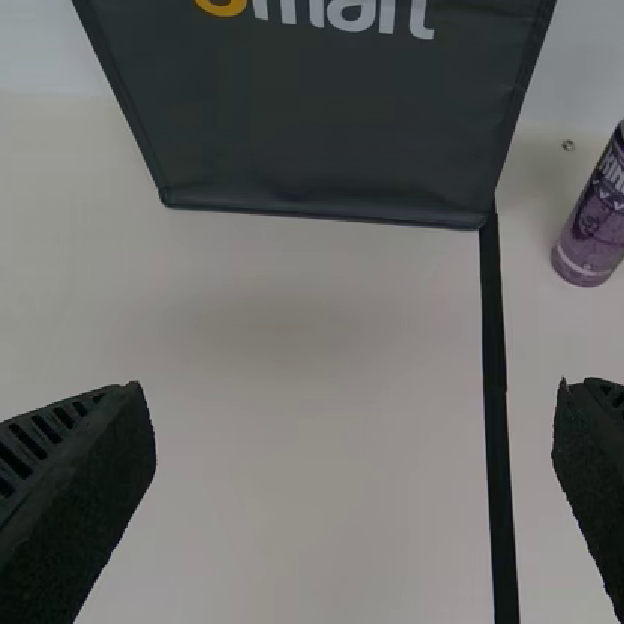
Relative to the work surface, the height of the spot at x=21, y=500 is 35.5 cm.
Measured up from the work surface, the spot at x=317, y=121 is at 10.8 cm.
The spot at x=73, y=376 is 0.0 cm above the work surface.
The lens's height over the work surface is 43.6 cm.
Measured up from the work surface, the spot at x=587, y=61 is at 7.7 cm.
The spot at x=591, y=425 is 34.7 cm above the work surface.
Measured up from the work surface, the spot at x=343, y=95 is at 13.3 cm.
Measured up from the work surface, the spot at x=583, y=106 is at 2.8 cm.
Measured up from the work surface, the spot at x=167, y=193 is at 1.8 cm.
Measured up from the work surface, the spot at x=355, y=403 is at 0.0 cm.
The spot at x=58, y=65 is 3.1 cm above the work surface.
